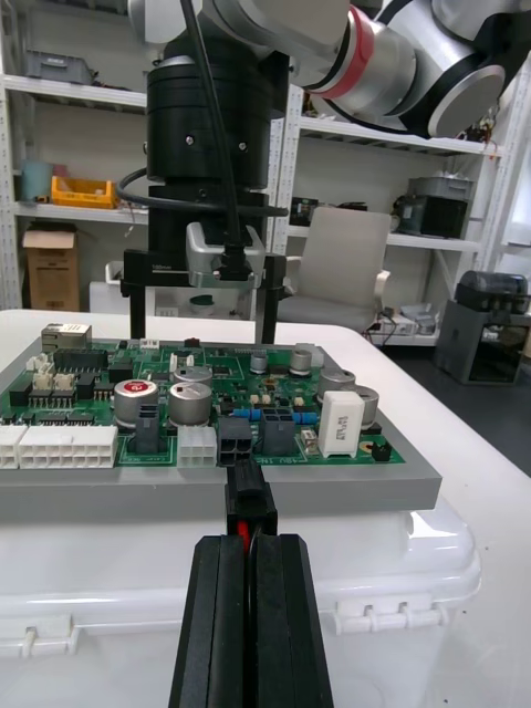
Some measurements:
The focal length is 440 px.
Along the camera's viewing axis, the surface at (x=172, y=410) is 0.18 m out.
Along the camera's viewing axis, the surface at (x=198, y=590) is 0.09 m out.
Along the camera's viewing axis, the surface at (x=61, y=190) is 2.35 m out.
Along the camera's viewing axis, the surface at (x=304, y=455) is 0.17 m out.
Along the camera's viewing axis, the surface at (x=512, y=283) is 2.58 m out.
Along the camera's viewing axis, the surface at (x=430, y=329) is 3.00 m out.
